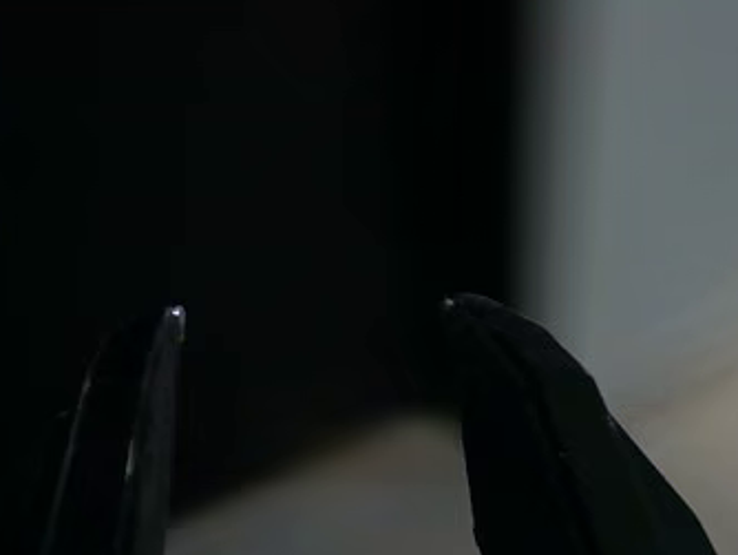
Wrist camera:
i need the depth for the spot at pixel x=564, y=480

It's about 7.9 cm away.

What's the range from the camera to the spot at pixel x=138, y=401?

About 8.2 cm.

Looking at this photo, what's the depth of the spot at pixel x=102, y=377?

The camera is 8.6 cm from the spot at pixel x=102, y=377.

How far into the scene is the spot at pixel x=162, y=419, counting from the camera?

Approximately 8.9 cm.

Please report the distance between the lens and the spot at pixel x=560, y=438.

Approximately 8.1 cm.

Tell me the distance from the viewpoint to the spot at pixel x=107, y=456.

Roughly 7.6 cm.

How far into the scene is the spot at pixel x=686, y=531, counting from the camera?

It's 7.7 cm away.

